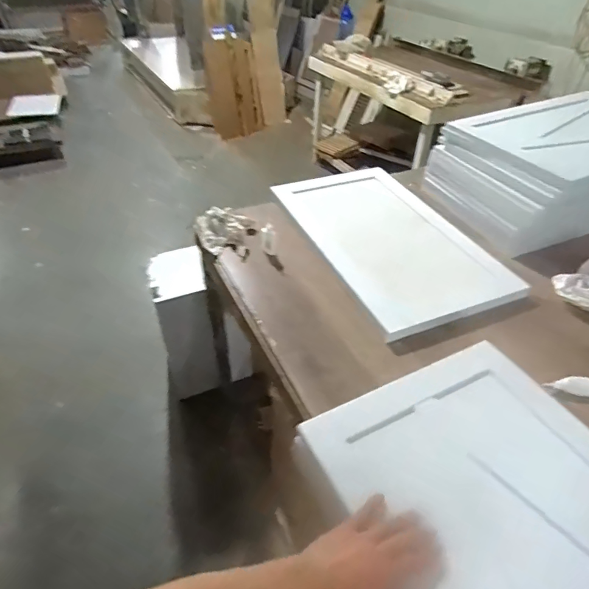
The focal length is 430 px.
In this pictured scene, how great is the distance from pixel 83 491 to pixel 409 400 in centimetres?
164.6

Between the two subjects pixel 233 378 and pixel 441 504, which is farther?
pixel 233 378

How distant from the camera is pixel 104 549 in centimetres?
170.6

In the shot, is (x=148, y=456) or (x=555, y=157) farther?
(x=148, y=456)

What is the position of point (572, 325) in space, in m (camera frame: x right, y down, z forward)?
(0.638, 0.072, 0.987)

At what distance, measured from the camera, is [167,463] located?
191.3cm

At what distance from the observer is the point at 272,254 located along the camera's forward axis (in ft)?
3.621

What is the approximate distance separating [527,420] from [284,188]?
938 millimetres

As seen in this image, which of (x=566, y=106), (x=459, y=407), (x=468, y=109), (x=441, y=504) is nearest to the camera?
(x=441, y=504)

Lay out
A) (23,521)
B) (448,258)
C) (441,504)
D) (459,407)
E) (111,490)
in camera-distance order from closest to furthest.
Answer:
1. (441,504)
2. (459,407)
3. (448,258)
4. (23,521)
5. (111,490)

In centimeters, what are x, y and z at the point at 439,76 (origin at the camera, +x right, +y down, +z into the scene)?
(82.8, -124.7, 246.3)

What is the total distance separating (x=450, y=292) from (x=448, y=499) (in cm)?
52.0

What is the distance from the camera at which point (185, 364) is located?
1889mm

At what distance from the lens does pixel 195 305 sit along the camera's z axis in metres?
1.801

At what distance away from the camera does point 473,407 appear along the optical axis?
0.675m

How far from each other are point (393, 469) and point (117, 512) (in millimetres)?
1600

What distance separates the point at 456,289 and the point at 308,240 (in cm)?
38.4

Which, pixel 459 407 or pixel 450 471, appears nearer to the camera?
pixel 450 471

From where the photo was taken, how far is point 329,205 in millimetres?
1256

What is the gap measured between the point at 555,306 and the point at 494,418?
0.489 m

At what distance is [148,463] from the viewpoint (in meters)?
1.896

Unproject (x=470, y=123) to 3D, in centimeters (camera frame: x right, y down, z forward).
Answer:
(52.9, -51.6, 129.4)

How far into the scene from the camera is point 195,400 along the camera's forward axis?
75.88 inches
